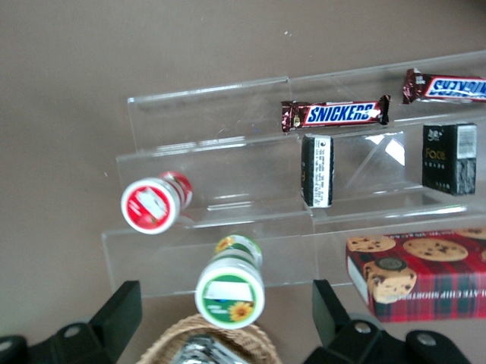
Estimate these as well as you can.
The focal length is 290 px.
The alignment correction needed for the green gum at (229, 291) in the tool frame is 4 mm to the left and 42 mm down.
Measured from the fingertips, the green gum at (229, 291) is 83 mm away.
